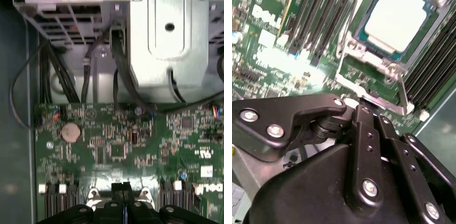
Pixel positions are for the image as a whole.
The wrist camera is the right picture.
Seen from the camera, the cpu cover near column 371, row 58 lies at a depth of 0.175 m.
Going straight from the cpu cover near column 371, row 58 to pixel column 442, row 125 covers 0.099 m.
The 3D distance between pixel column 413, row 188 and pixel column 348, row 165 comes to 0.027 m.
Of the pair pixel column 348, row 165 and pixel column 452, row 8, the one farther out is pixel column 452, row 8.
